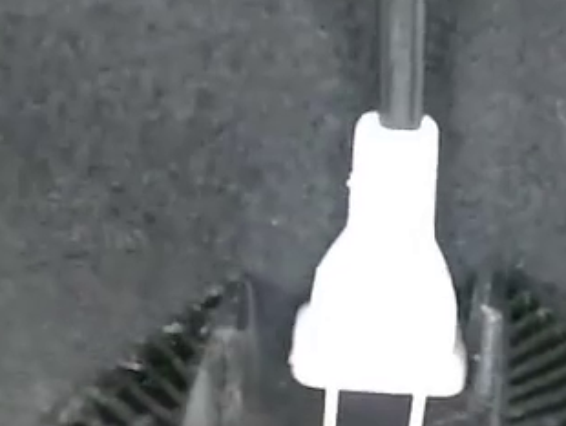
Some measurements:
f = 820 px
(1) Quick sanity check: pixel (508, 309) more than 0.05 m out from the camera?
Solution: yes
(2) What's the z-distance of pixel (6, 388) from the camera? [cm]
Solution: Looks like 14 cm.
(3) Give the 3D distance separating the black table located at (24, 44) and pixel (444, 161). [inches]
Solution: Roughly 2 in in a straight line.
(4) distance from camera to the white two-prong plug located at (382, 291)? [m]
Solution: The camera is 0.11 m from the white two-prong plug located at (382, 291).
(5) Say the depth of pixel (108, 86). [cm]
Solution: Somewhere near 11 cm.
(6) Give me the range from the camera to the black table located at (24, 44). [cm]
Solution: I'd estimate 11 cm.
